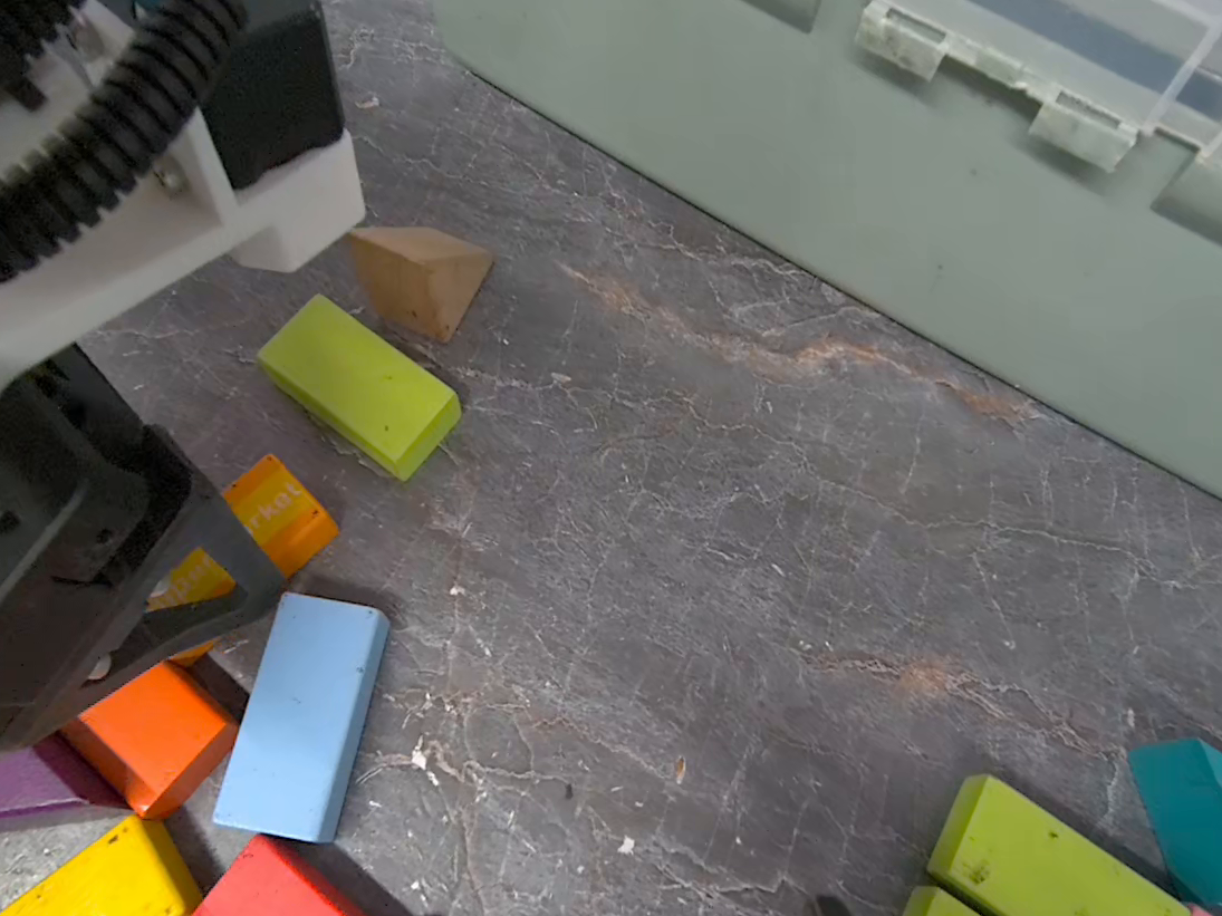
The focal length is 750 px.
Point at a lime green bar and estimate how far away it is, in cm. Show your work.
Position in the image: (333, 364)
Endpoints: (284, 327), (438, 443)
Span in pixels = √((438 - 284)² + (443 - 327)²) = 193 px
Actual span ≈ 6.3 cm
Depth = focal length · actual span / span in pixels = 750 · 6.3 / 193 = 24.5 cm
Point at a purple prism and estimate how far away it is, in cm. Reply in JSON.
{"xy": [42, 782], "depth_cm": 18.4}
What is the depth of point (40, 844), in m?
0.205
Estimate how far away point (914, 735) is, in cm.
22.8
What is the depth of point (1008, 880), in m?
0.201
